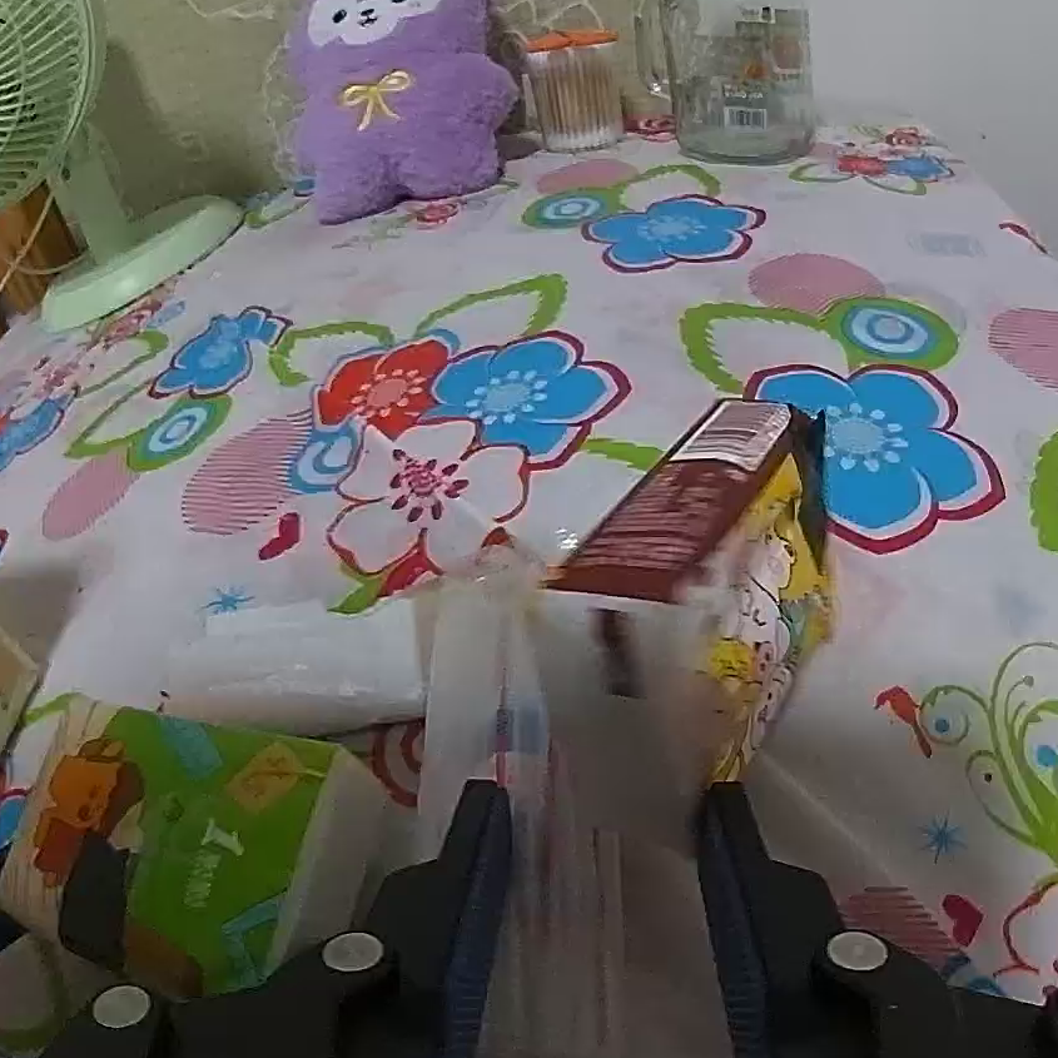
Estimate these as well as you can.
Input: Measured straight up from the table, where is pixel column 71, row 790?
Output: 3.9 cm
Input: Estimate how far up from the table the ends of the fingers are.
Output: 1.7 cm
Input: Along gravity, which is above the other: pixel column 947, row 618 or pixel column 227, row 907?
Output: pixel column 227, row 907
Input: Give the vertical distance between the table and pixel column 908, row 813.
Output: 0.0 cm
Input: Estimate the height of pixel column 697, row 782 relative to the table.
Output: 3.3 cm
